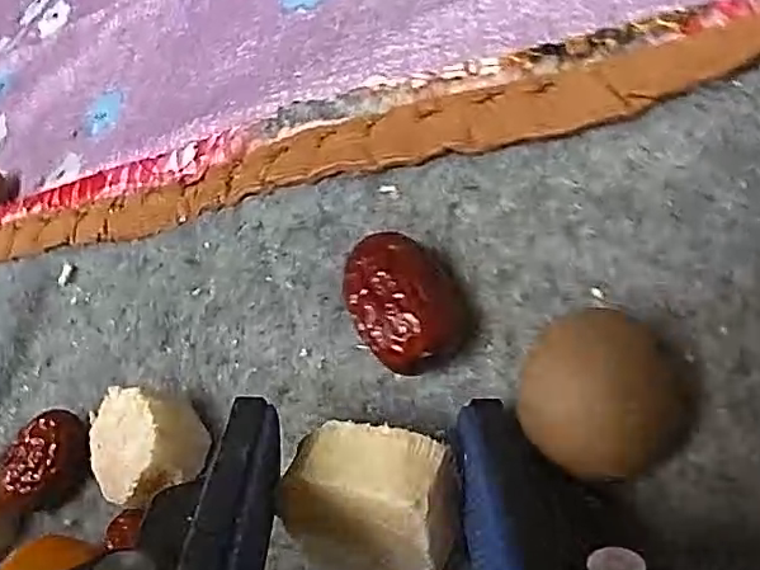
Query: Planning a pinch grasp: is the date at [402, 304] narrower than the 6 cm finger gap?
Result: yes
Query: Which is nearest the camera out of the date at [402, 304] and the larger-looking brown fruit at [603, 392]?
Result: the larger-looking brown fruit
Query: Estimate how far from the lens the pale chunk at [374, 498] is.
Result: 10.4 cm
